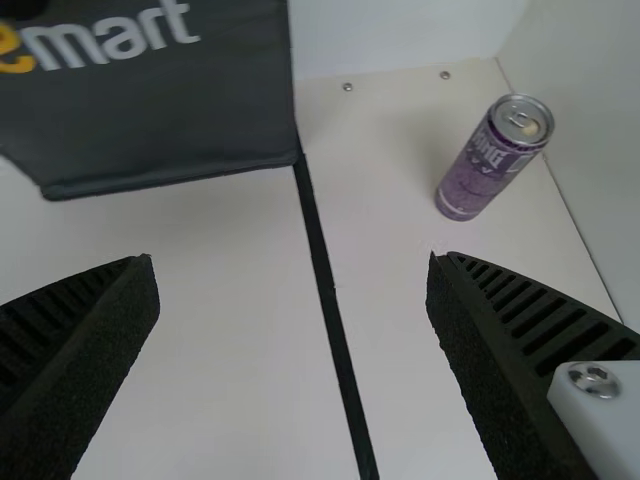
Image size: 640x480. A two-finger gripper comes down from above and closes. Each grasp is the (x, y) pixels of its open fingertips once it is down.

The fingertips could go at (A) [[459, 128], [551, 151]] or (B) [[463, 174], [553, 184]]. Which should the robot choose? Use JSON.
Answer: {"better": "A", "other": "slips"}

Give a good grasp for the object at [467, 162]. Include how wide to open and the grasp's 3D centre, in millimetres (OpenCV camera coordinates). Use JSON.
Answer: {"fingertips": [[470, 116], [543, 165]], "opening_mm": 78, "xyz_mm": [170, -91, 357]}

